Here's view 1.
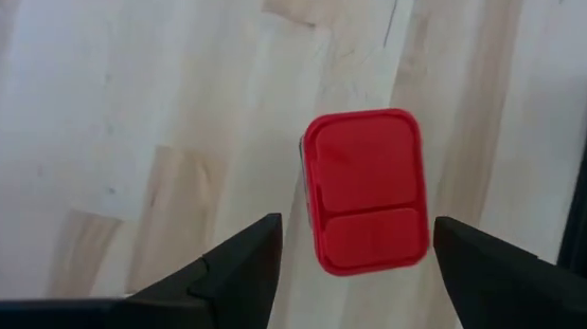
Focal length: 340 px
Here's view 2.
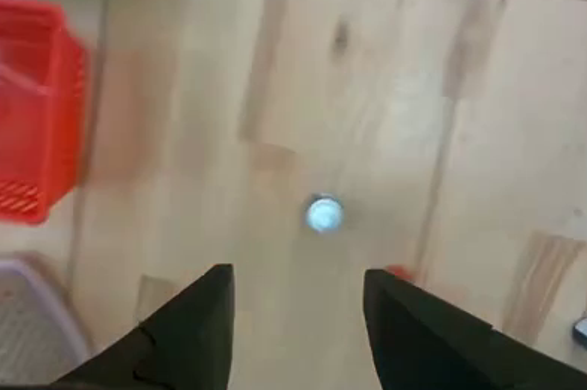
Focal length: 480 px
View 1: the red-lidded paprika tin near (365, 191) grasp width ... 47 millimeters
